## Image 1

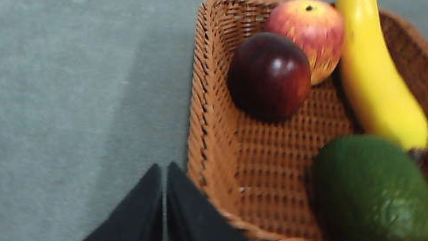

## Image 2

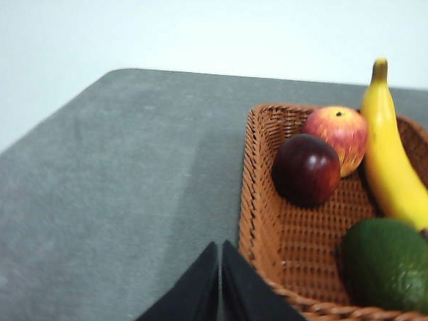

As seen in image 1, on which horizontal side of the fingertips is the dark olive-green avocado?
Right.
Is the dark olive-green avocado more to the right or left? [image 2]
Right.
